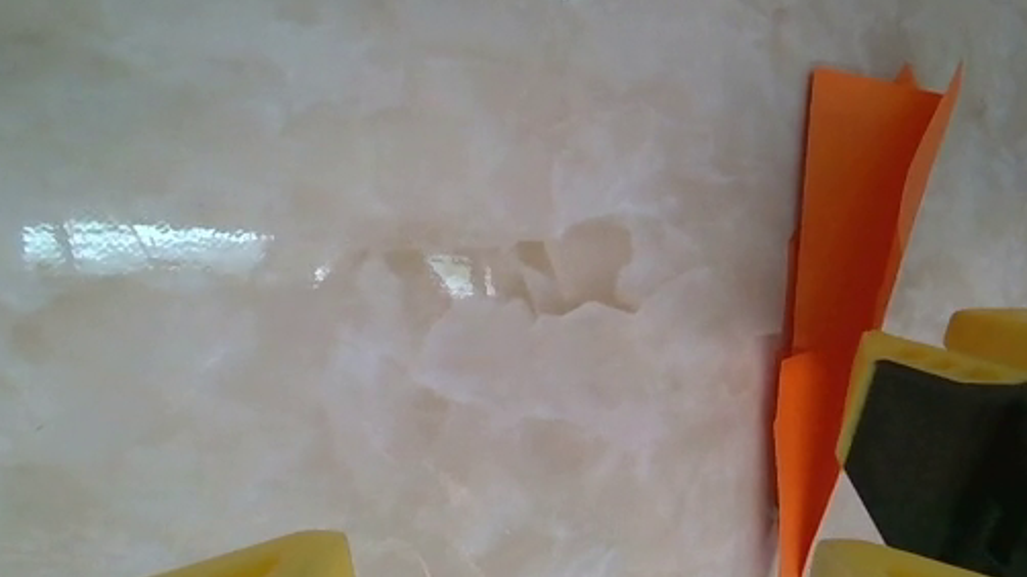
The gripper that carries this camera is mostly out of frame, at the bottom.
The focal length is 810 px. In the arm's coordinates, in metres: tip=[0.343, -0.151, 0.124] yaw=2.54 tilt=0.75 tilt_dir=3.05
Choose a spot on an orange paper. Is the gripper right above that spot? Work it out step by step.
Orange paper: pixel (872, 131)
Spot straight below the gripper: (267, 389)
Error right in the picture ≈ 0.221 m
Error up in the picture ≈ 0.067 m
Picture right, in the arm's axes = (cos(yaw), sin(yaw)) = (cos(2.54), sin(2.54)) = (-0.824, 0.566)
Picture up, in the arm's axes = (-sin(yaw), cos(yaw)) = (-0.566, -0.824)
Move = error right * picture right + error up * picture up = 0.221 * (-0.824, 0.566) + 0.067 * (-0.566, -0.824) = (-0.220, 0.070) m
New position = tip + move = (0.343, -0.151) + (-0.220, 0.070) = (0.123, -0.081) m
Distance to move = sqrt((-0.220)^2 + 0.070^2) = 0.231 m
Lined up (within 0.02 m)? 0.231 >= 0.02, so no
